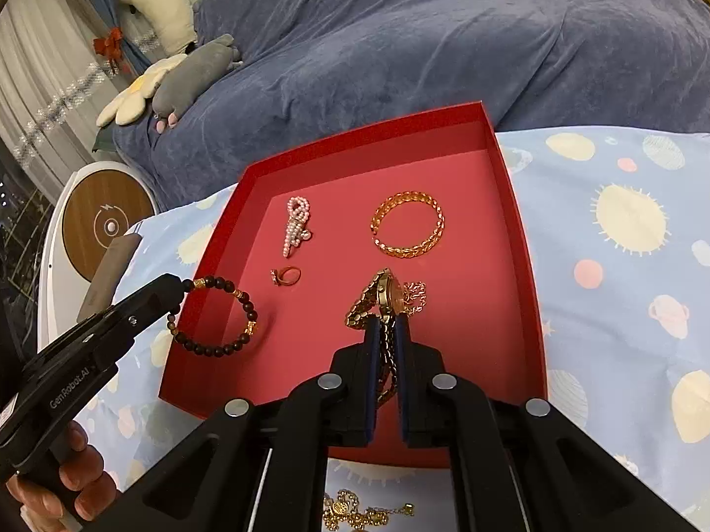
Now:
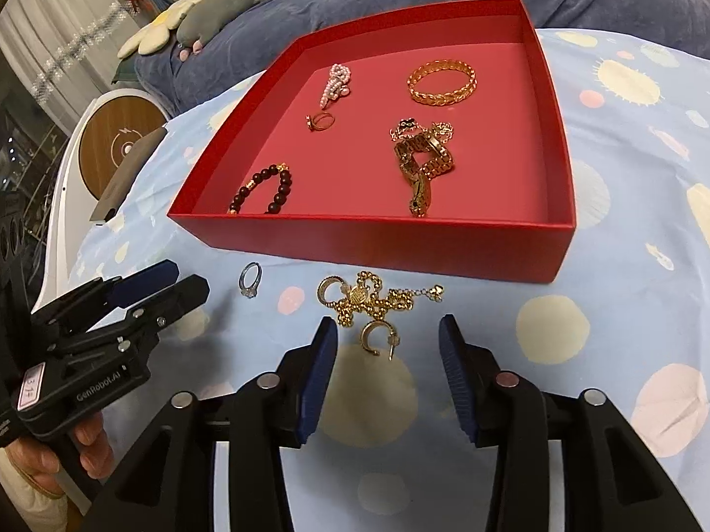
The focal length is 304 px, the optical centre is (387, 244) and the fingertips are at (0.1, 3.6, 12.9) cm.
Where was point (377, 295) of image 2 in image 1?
[357, 510]
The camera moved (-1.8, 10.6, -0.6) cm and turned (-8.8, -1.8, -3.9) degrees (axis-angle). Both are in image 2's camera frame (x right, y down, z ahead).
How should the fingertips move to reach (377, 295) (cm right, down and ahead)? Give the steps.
Match in image 1: (357, 510)
Lens distortion: too large to triangulate
Depth by eye: about 15.1 cm
Right of the camera = (x - centre x) * depth / focal length = (377 - 387) * 15.1 / 304 = -0.5 cm
Down from the camera = (y - centre y) * depth / focal length = (295 - 244) * 15.1 / 304 = 2.5 cm
Offset = (right, down, depth) - fingertips = (-0.5, 2.5, 15.1) - (0.1, 3.6, 12.9) = (-0.6, -1.1, 2.2) cm
Between the fingers? no
